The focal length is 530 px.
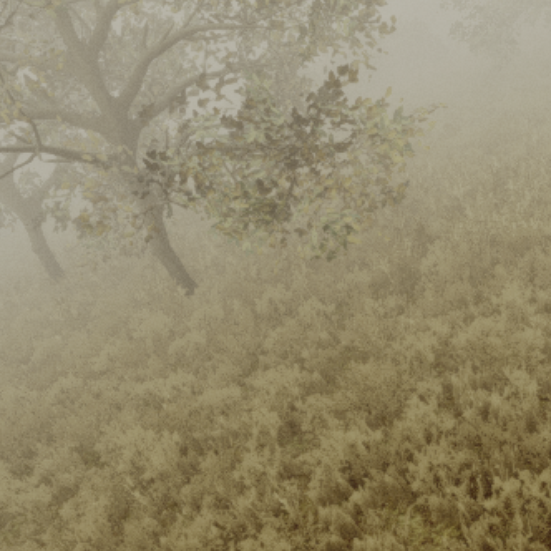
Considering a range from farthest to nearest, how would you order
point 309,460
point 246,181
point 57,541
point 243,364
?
1. point 246,181
2. point 243,364
3. point 57,541
4. point 309,460

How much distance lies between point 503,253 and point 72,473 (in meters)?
6.29

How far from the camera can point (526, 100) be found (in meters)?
14.0

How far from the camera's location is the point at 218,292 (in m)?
10.9

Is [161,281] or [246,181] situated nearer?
[246,181]

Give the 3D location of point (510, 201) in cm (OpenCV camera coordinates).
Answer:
(399, -124, 865)

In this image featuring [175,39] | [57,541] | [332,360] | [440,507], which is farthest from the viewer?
[175,39]

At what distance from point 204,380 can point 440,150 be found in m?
8.66

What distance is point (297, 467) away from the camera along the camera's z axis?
5332 mm

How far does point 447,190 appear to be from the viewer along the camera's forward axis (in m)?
9.85

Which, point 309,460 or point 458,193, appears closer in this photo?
point 309,460

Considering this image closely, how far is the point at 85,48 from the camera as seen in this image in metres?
9.55

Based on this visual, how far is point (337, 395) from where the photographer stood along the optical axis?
210 inches

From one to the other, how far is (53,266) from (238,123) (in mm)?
10100

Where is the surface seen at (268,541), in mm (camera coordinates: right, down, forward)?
(-46, 2046, 3938)

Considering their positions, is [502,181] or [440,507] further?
[502,181]

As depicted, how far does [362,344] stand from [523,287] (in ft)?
6.55

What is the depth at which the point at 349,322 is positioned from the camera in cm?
738

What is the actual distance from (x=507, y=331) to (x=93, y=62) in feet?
25.9

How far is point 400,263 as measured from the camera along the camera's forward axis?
7806mm

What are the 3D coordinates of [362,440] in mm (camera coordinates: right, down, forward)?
(809, 1519, 4675)

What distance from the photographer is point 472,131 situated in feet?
45.4

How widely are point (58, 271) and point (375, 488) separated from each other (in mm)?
13074
